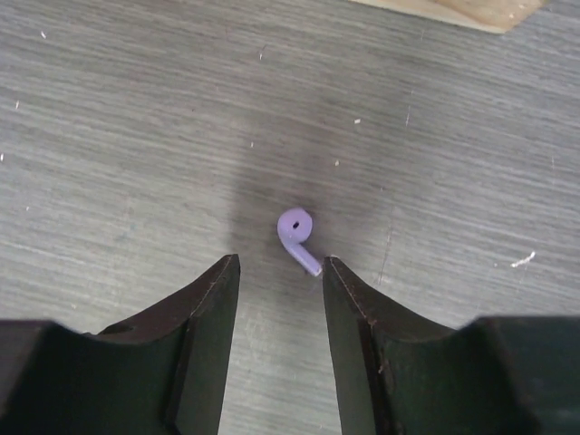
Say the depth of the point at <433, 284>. Around 16.9 centimetres
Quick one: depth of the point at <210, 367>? Around 9.5 centimetres
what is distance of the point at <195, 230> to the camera Around 17.3 centimetres
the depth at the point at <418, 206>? Around 16.5 centimetres
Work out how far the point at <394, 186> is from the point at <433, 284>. Around 5.1 centimetres
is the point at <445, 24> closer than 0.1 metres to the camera Nope
